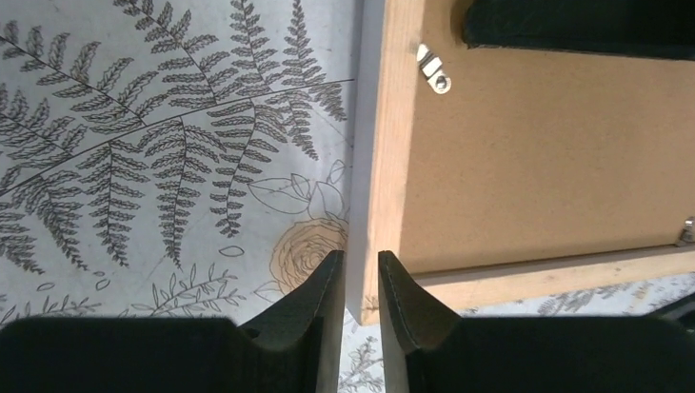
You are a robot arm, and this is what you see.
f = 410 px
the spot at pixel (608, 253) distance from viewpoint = 23 centimeters.
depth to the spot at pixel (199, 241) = 16 centimeters.
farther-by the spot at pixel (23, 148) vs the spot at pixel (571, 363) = 10 centimeters.
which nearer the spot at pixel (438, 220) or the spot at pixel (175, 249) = The spot at pixel (175, 249).
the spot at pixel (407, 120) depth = 15 centimeters.
